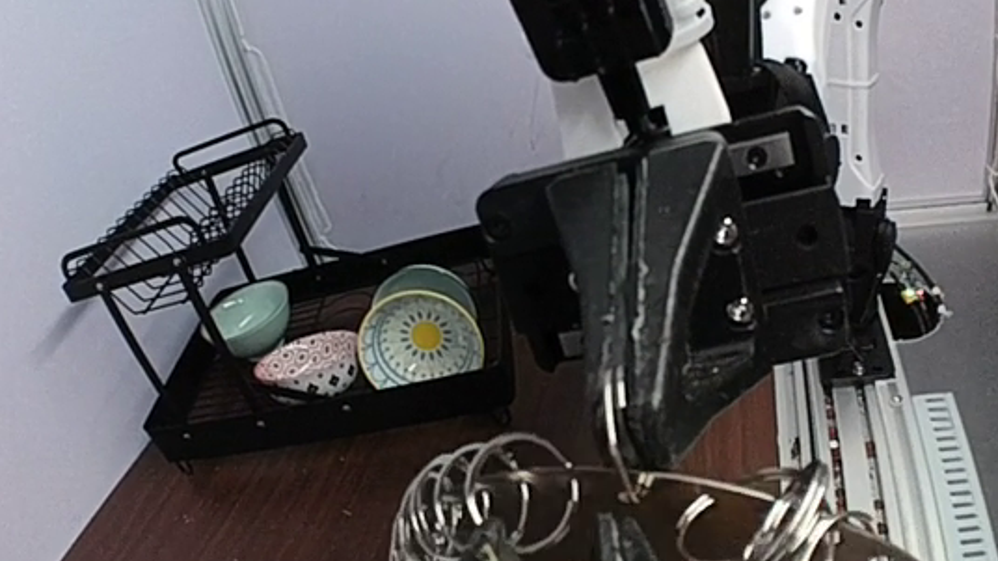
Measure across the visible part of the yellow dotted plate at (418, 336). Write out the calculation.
Real size ≈ 11.6 cm
Edges: (361, 347), (476, 324)
Size in pixels = sqrt((476 - 361)^2 + (347 - 324)^2) = 117 px
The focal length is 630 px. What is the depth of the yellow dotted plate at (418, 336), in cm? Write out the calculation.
Distance = focal length * real size / size in pixels = 630 * 11.6 / 117 = 62.5 cm
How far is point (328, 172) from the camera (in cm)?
92.4
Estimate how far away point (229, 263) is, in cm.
79.8
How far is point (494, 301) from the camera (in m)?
0.72
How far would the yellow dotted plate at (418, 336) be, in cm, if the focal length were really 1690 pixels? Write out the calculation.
Distance = focal length * real size / size in pixels = 1690 * 11.6 / 117 = 167.6 cm
